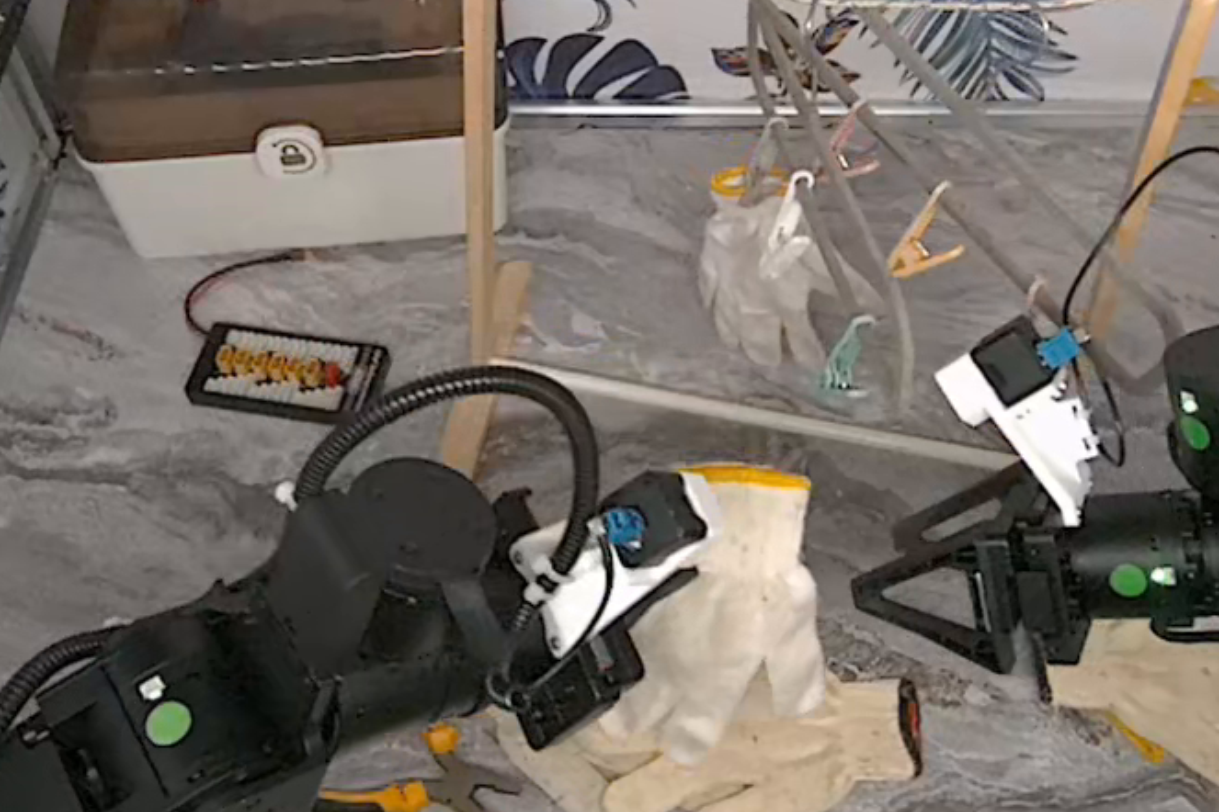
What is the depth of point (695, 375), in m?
1.066
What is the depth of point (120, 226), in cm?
109.6
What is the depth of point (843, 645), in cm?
92.8
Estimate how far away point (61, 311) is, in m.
1.099
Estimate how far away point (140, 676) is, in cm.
49.3
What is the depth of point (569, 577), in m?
0.549
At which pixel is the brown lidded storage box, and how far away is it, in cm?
(245, 78), 97.3 cm
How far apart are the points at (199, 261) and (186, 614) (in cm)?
63.9
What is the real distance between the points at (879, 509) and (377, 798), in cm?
39.8
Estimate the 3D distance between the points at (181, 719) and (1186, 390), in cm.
41.5
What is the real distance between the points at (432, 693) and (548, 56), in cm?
78.5
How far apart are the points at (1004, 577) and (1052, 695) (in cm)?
34.6
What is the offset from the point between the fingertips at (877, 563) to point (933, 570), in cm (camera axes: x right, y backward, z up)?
1.4, 6.4, 1.0
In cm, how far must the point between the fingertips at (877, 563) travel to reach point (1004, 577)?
9.9
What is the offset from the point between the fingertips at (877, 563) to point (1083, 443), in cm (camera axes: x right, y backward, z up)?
8.4, 5.7, 6.7
